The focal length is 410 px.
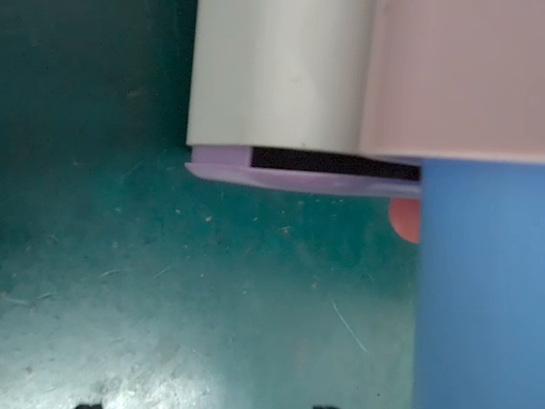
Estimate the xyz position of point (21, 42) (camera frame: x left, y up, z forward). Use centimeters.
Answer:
(7.5, 4.6, 11.3)

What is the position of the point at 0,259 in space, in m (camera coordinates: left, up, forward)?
(0.083, -0.016, 0.115)

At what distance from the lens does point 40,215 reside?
0.398ft

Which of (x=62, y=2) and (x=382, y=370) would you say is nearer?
(x=62, y=2)

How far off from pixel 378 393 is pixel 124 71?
205mm

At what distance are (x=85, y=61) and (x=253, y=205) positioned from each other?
0.08m

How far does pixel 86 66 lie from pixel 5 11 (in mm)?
26

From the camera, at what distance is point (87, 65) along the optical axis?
126mm

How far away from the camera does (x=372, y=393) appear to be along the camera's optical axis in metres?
0.24

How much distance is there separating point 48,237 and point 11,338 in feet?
0.10

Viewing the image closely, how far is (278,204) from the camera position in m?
0.18

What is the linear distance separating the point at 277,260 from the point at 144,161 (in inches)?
2.90

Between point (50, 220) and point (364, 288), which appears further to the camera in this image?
point (364, 288)

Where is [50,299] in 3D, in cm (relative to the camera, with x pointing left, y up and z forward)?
(7.3, -2.9, 12.6)

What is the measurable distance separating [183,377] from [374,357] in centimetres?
11.7

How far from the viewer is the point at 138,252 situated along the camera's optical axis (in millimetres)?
143

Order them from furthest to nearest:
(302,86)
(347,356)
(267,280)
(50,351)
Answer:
(347,356), (267,280), (50,351), (302,86)

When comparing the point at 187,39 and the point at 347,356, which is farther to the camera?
the point at 347,356

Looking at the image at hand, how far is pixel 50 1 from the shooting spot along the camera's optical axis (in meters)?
0.12

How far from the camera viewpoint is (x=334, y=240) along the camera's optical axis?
20.5cm

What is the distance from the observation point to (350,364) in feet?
0.73

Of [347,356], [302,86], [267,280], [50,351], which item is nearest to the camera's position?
[302,86]

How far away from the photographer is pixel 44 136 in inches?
4.72
